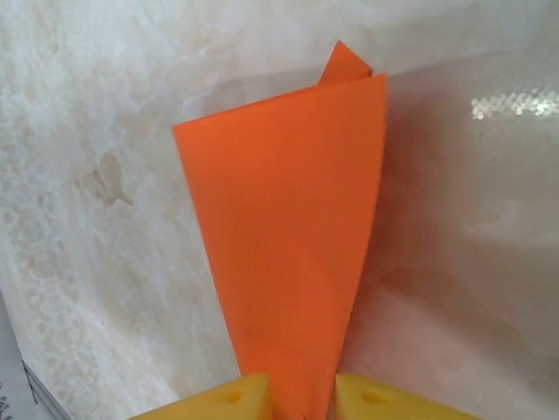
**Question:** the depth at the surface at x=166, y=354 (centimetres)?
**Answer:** 23.8 centimetres from the camera.

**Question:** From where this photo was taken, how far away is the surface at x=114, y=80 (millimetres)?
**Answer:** Somewhere near 200 millimetres.

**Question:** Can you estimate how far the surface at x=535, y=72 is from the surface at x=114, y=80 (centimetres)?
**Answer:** About 17.3 centimetres apart.

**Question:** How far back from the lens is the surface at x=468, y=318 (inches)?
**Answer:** Looks like 3.8 inches.

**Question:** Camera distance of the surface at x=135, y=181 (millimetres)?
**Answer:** It's 210 millimetres away.

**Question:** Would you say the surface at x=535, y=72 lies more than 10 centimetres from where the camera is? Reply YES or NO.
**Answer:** NO

